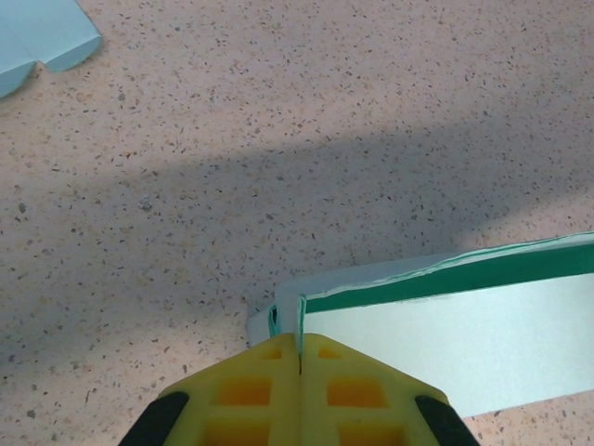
Prompt: Along the viewing direction, how far away is the box at <445, 325>?
(1) 4.5in (2) 2.8in
Response: 1

Prompt: Checking: how far is the spot at pixel <501, 330> from my camera right now?
(1) 2.3in (2) 9.2in (3) 4.6in
Response: 3

Prompt: How much is the distance from the spot at pixel <501, 330> to the box at <445, 325>?
Response: 0.8in

Prompt: What's the camera's distance to the spot at pixel <42, 73>?
(1) 4.1in (2) 17.8in (3) 8.5in
Response: 3

Prompt: Depth of the spot at pixel <250, 386> from the viewer?
(1) 2.8in (2) 4.7in
Response: 1

Prompt: Give me the range from the camera to the spot at pixel <137, 397>.
(1) 2.6in (2) 4.3in (3) 7.3in (4) 1.5in
Response: 3

Prompt: Tell me the distance from the camera to the spot at pixel <454, 33>.
(1) 3.7in (2) 11.5in (3) 5.4in (4) 7.9in
Response: 2

Prompt: Report the depth value at the spot at pixel <565, 226>.
(1) 5.7in (2) 10.5in
Response: 2

